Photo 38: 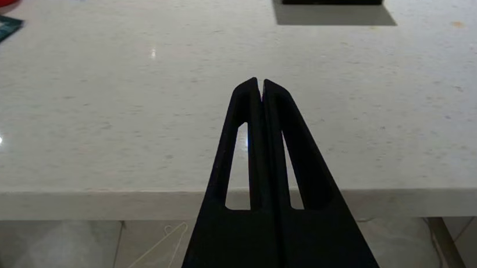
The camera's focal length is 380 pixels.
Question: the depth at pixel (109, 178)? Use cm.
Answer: ~28.2 centimeters

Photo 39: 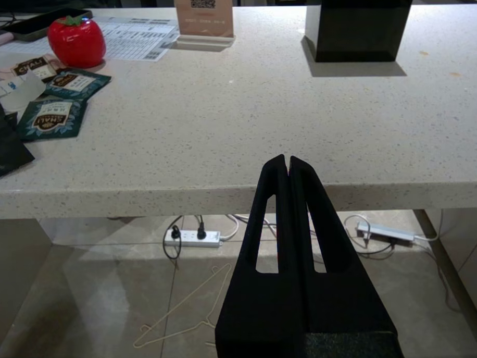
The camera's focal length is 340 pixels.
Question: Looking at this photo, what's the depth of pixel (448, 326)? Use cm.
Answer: ~104.0 centimeters

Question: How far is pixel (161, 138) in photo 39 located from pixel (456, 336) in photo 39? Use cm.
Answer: ~113.3 centimeters

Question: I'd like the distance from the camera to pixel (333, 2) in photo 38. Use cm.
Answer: ~48.2 centimeters

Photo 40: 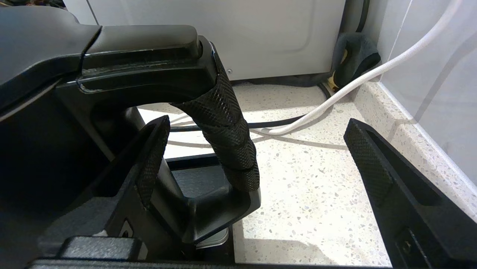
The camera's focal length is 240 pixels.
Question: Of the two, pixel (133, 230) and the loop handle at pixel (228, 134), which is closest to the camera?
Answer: pixel (133, 230)

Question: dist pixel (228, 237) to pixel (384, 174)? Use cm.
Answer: ~15.8 centimeters

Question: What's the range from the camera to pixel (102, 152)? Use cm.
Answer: ~9.7 centimeters

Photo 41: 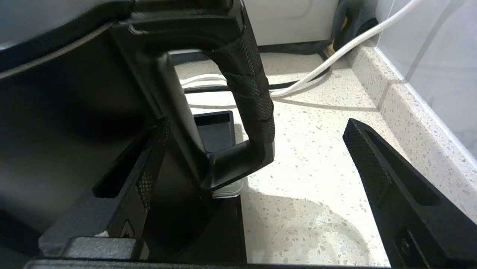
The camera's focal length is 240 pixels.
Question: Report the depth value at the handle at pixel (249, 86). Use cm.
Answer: ~12.2 centimeters

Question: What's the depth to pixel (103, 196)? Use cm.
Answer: ~7.7 centimeters

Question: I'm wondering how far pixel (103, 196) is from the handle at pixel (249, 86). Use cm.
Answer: ~8.0 centimeters

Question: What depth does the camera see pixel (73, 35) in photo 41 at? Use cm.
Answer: ~8.3 centimeters

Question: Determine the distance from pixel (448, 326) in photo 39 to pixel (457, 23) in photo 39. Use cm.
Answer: ~90.5 centimeters

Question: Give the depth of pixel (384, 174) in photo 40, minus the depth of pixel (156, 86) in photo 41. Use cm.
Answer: -3.0 centimeters

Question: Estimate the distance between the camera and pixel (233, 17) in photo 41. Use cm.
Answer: ~9.4 centimeters

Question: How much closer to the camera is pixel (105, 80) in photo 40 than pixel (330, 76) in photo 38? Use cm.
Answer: 29.7 centimeters

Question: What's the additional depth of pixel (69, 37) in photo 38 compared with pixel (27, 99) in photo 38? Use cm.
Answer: ~7.6 centimeters

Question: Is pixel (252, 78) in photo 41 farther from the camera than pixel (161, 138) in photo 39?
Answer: no

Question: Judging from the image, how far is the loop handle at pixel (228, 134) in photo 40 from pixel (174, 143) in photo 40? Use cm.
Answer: ~20.0 centimeters

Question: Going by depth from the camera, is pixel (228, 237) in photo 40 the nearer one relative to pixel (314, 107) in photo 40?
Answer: yes

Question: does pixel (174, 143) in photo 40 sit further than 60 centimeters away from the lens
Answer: no

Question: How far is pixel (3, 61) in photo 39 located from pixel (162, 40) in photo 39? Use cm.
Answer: ~26.0 centimeters

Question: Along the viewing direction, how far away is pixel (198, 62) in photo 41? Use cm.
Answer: ~38.2 centimeters

